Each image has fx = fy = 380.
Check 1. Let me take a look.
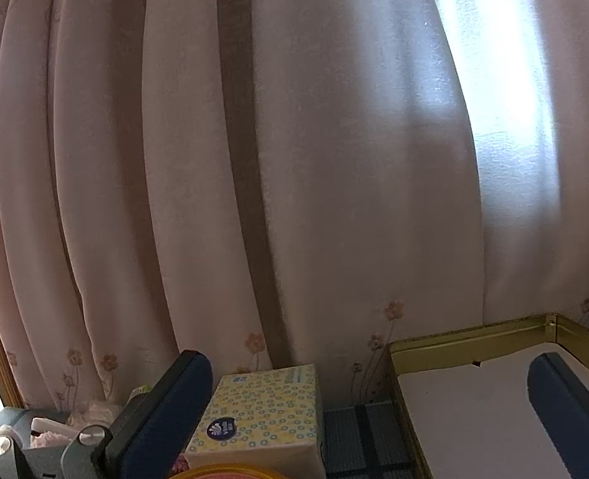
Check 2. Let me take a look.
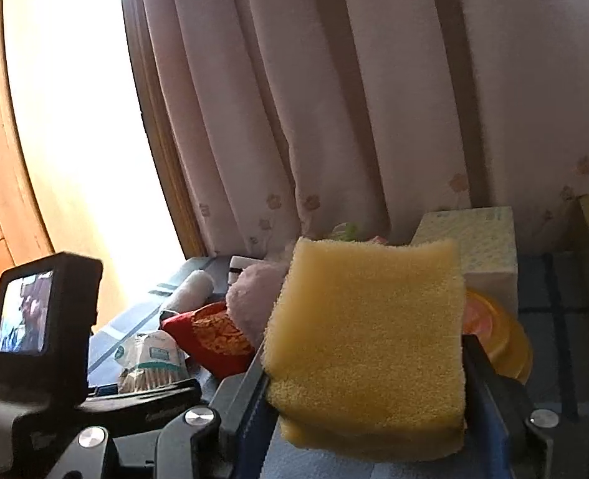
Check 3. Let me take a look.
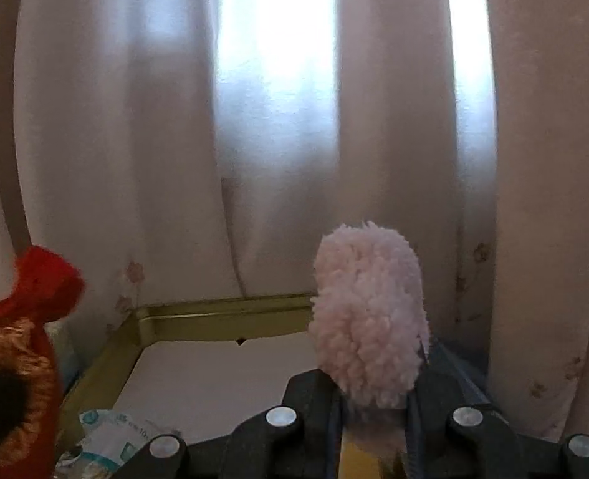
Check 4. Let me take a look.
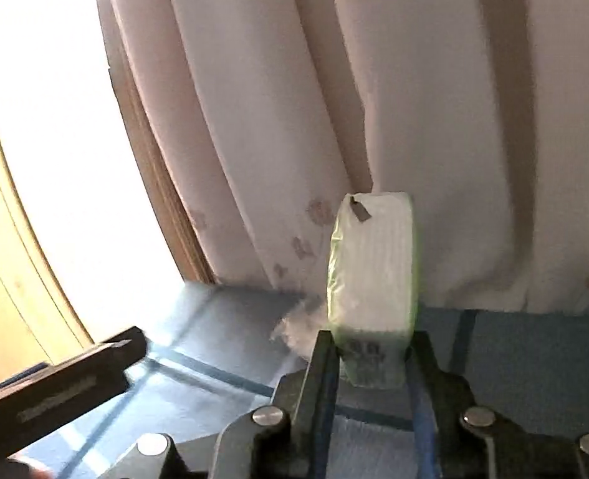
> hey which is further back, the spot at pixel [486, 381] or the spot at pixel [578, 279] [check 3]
The spot at pixel [486, 381] lies farther out.
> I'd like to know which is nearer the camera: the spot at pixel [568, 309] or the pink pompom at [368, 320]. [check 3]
The closer one is the pink pompom at [368, 320].
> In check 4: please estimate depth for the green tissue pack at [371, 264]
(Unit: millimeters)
Its depth is about 108 mm.
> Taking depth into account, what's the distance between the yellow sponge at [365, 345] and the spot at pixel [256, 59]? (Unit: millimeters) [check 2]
The distance is about 380 mm.
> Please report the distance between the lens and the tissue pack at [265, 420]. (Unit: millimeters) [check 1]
Depth: 252 mm.
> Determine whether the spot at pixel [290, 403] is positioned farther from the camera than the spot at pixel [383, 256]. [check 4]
no
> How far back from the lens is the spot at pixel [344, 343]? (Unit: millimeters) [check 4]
105 mm from the camera.
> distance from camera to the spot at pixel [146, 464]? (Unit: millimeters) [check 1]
72 mm.
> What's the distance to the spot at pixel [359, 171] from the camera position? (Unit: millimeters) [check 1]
Depth: 326 mm.
